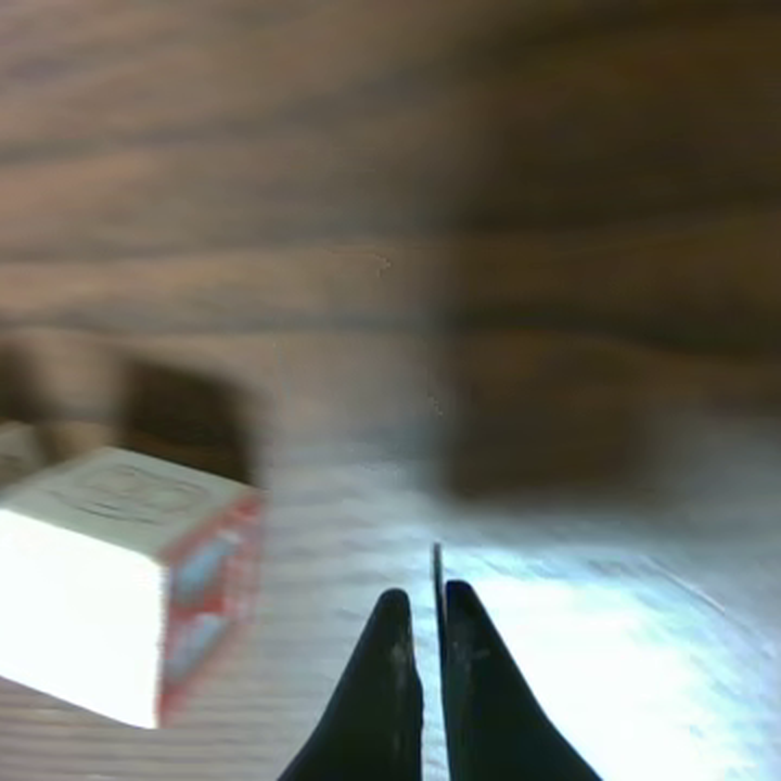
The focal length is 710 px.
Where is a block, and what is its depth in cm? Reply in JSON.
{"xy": [116, 541], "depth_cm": 10.0}
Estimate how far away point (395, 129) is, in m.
0.105
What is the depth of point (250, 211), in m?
0.115
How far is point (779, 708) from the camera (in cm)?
10.7
